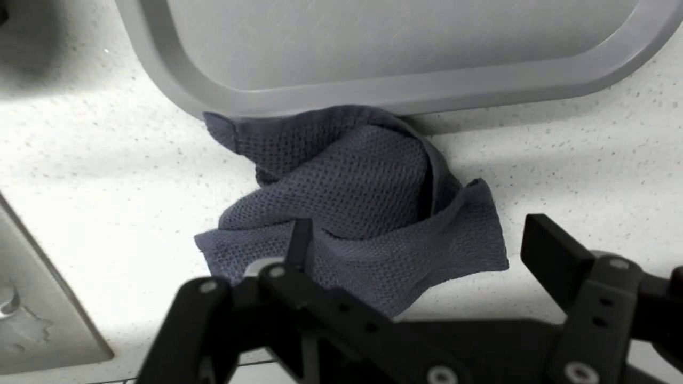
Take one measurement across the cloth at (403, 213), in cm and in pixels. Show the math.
Physical size ≈ 18.2 cm
Endpoints: (238, 201), (498, 220)
Size in pixels = sqrt((498 - 238)^2 + (220 - 201)^2) = 261 px
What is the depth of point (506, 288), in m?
0.359
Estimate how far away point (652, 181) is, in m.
0.302
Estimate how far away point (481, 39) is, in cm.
23.1
